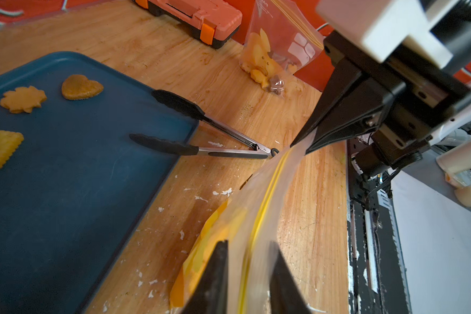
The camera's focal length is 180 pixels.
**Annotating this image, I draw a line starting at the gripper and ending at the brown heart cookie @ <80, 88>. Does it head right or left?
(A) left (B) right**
(A) left

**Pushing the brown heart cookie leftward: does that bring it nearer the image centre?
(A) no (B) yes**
(A) no

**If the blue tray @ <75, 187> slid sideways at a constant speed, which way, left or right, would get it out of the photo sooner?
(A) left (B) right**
(A) left

